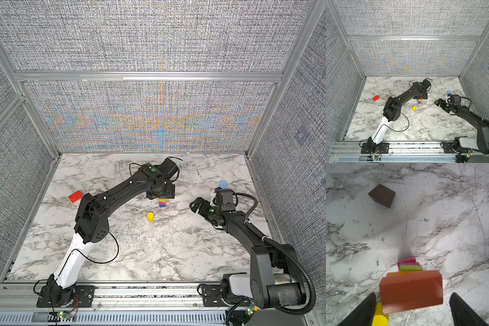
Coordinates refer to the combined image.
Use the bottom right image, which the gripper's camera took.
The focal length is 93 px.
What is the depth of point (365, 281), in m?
0.174
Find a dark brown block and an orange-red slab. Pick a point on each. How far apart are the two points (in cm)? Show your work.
Dark brown block: pixel (382, 195), depth ≈ 14.1 cm
Orange-red slab: pixel (411, 290), depth ≈ 8.8 cm
Gap in the image plane ≈ 11.9 cm
Depth gap = 14.1 - 8.8 = 5.3 cm
Total distance = √(gap in the image plane² + depth gap²) = √(11.9² + 5.3²) = 13.0 cm
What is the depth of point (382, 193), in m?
0.144
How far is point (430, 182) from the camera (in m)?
0.165
